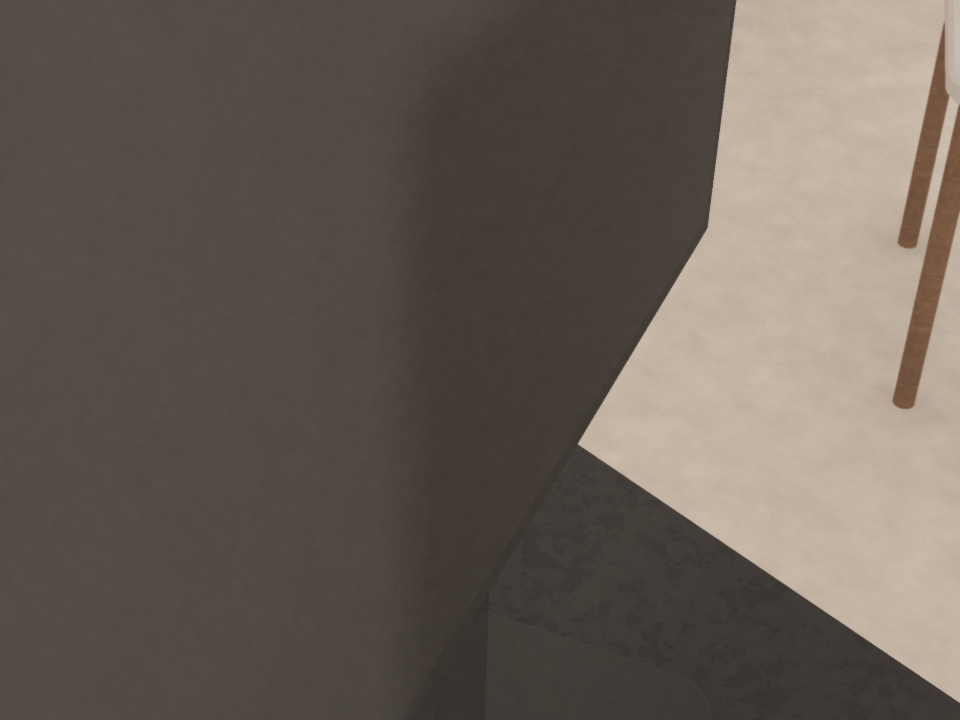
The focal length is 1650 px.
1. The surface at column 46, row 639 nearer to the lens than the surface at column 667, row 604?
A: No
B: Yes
B: Yes
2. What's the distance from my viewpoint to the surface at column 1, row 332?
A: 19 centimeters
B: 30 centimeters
B: 30 centimeters
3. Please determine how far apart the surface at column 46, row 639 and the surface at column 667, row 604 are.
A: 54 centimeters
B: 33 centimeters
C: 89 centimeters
A: 54 centimeters
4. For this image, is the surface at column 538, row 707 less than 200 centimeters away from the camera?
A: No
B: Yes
B: Yes
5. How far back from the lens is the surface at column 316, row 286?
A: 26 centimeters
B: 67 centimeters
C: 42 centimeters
C: 42 centimeters
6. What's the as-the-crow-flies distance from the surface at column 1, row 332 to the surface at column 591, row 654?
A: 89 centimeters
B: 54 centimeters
B: 54 centimeters
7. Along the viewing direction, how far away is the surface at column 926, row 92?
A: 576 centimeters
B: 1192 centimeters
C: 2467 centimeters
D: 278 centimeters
D: 278 centimeters
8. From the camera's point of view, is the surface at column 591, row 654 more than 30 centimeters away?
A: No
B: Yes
B: Yes
